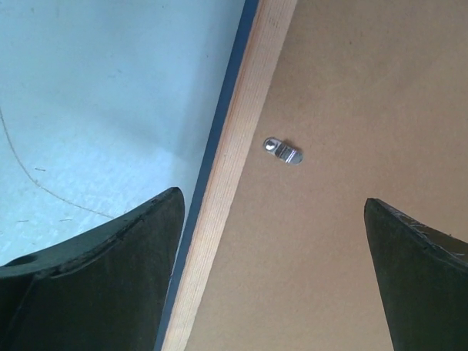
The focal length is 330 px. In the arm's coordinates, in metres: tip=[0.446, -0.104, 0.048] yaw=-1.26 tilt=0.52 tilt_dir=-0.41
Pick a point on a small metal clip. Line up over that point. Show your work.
Small metal clip: at (277, 148)
Where the gripper would land: (251, 173)
Error right in the image ≈ 0.014 m
Error up in the image ≈ 0.012 m
Image right, in the arm's axes = (cos(yaw), sin(yaw)) = (cos(-1.26), sin(-1.26)) = (0.306, -0.952)
Image up, in the arm's axes = (-sin(yaw), cos(yaw)) = (0.952, 0.306)
Move = error right × image right + error up × image up = 0.014 × (0.306, -0.952) + 0.012 × (0.952, 0.306) = (0.016, -0.010) m
New position = tip + move = (0.446, -0.104) + (0.016, -0.010) = (0.462, -0.114) m
Distance to move = √(0.016² + (-0.010)²) = 0.019 m
Lined up before moving (within 0.02 m)? 0.019 < 0.02, so yes
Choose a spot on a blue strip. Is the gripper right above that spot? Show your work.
Blue strip: at (232, 73)
Where the gripper would land: (251, 173)
Error right in the image ≈ -0.008 m
Error up in the image ≈ 0.054 m
Image right, in the arm's axes = (cos(yaw), sin(yaw)) = (cos(-1.26), sin(-1.26)) = (0.306, -0.952)
Image up, in the arm's axes = (-sin(yaw), cos(yaw)) = (0.952, 0.306)
Move = error right × image right + error up × image up = -0.008 × (0.306, -0.952) + 0.054 × (0.952, 0.306) = (0.049, 0.024) m
New position = tip + move = (0.446, -0.104) + (0.049, 0.024) = (0.495, -0.080) m
Distance to move = √(0.049² + 0.024²) = 0.055 m
Lined up (within 0.02 m)? 0.055 ≥ 0.02, so no
